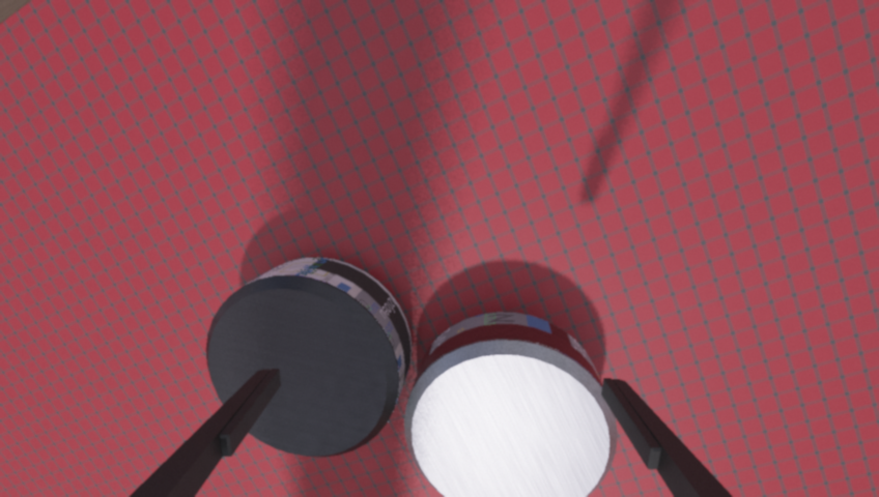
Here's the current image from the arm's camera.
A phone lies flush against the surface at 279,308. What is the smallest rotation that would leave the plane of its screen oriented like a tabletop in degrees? 0 degrees
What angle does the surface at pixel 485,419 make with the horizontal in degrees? 0 degrees
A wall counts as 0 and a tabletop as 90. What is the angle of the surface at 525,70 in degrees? 90 degrees
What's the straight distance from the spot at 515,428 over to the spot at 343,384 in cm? 7.0 centimetres
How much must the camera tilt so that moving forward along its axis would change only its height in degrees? 16 degrees
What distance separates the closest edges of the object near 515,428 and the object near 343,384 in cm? 0.4 centimetres
